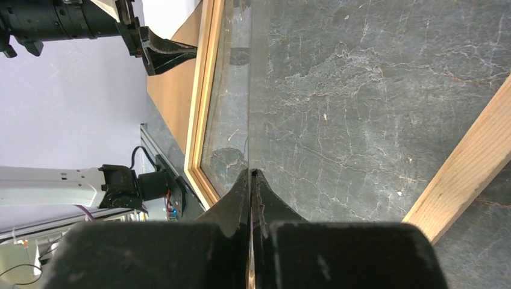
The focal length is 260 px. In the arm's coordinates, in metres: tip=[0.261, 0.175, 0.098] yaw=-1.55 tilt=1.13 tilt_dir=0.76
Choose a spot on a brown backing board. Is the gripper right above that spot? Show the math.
Brown backing board: at (479, 156)
Where the gripper would land: (348, 157)
Gap right in the image ≈ 0.083 m
Gap up in the image ≈ 0.016 m
Image right, in the arm's axes = (cos(yaw), sin(yaw)) = (cos(-1.55), sin(-1.55)) = (0.021, -1.000)
Image up, in the arm's axes = (-sin(yaw), cos(yaw)) = (1.000, 0.021)
Move = gap right * image right + gap up * image up = 0.083 * (0.021, -1.000) + 0.016 * (1.000, 0.021) = (0.018, -0.083) m
Goal = tip + move = (0.261, 0.175) + (0.018, -0.083) = (0.279, 0.092) m
Distance to move = sqrt(0.018^2 + (-0.083)^2) = 0.085 m
Lined up (within 0.02 m)? 0.085 >= 0.02, so no
